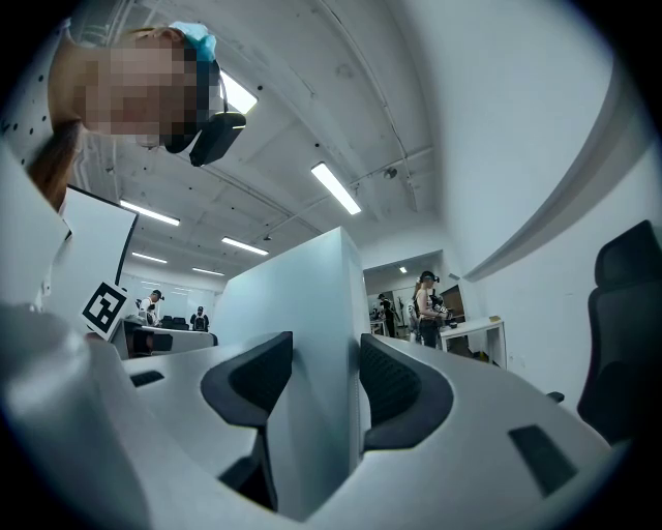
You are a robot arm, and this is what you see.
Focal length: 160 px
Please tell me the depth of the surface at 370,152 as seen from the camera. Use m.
It's about 2.039 m away.
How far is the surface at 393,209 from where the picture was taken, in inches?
Maybe 131.7 in.
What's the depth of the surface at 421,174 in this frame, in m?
Looks like 2.108 m.
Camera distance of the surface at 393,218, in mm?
The surface at 393,218 sits about 3453 mm away.
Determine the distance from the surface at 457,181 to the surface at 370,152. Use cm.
Around 128.7 cm.
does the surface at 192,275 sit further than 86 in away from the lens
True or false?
true
